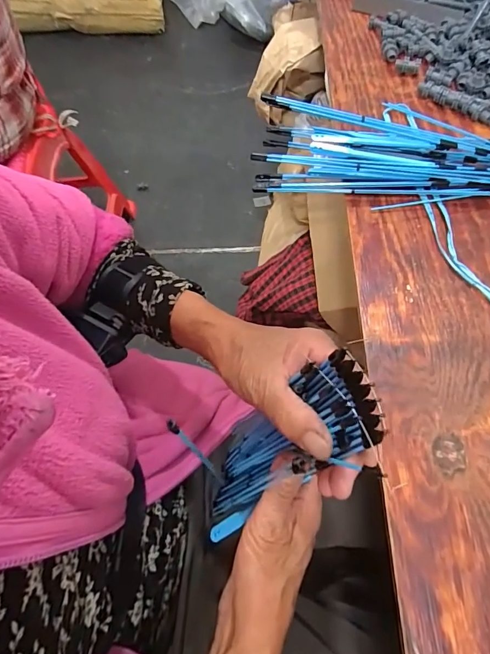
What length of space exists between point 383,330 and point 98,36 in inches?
106.12

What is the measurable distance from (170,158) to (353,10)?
1.208 m

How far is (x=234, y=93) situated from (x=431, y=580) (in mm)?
1967

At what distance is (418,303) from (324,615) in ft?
1.280

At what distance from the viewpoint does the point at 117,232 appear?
39.1cm

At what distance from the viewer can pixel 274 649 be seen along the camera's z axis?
30.8 centimetres

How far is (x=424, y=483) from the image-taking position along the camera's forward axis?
0.339 metres

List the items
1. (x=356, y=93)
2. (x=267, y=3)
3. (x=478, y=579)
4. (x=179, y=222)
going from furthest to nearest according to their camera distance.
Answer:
1. (x=267, y=3)
2. (x=179, y=222)
3. (x=356, y=93)
4. (x=478, y=579)

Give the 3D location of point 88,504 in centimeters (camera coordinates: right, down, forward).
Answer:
(-8.8, 9.7, 27.8)

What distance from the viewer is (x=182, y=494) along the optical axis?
0.475 metres

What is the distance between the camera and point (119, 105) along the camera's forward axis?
1.925m

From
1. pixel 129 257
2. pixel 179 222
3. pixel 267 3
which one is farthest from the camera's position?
pixel 267 3

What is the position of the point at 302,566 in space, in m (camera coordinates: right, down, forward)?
(0.044, 0.160, 0.326)

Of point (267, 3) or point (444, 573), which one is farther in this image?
point (267, 3)

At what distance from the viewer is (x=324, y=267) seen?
673 mm

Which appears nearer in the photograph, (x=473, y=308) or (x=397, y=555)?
(x=397, y=555)

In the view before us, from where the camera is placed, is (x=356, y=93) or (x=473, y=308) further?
(x=356, y=93)

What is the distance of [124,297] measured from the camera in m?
0.374

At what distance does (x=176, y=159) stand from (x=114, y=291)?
4.950ft

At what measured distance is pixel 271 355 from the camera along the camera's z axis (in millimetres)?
294

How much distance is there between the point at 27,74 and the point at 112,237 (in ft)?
2.782

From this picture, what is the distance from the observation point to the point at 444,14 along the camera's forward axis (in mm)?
551

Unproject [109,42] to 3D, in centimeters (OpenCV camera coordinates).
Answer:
(-81.8, -170.7, 216.9)
